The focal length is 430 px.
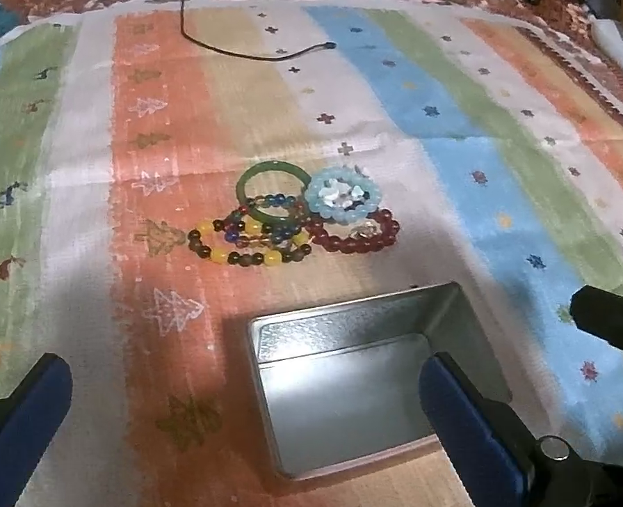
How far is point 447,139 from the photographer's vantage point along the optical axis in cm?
46.3

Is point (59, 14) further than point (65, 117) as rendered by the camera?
Yes

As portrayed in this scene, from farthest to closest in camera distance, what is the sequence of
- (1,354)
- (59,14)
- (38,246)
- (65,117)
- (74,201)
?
(59,14) > (65,117) > (74,201) > (38,246) > (1,354)

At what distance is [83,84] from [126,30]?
0.513 feet

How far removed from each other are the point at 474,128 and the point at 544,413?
0.348 metres

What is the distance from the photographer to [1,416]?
0.068 m

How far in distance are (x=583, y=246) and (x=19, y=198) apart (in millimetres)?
577

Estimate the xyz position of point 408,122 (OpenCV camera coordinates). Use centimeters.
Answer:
(11.6, -14.9, 47.4)

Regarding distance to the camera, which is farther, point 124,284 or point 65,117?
point 65,117

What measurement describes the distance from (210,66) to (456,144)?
315mm

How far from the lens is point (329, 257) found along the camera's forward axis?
34.8cm

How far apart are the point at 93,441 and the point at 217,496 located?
0.272 ft

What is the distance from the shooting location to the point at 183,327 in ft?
0.927

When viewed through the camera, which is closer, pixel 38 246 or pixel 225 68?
pixel 38 246

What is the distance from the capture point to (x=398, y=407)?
27.2cm

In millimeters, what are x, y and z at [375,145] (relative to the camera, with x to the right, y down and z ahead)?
(69, -112, 438)

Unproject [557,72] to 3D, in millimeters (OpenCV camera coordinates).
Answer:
(509, -347, 700)

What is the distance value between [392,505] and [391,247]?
0.684 ft

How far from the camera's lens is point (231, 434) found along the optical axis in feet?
0.806

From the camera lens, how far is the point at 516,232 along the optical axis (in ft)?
1.305

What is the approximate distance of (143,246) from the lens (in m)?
0.318

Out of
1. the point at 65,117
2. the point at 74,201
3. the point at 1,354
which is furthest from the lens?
the point at 65,117

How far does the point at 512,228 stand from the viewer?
0.401 m
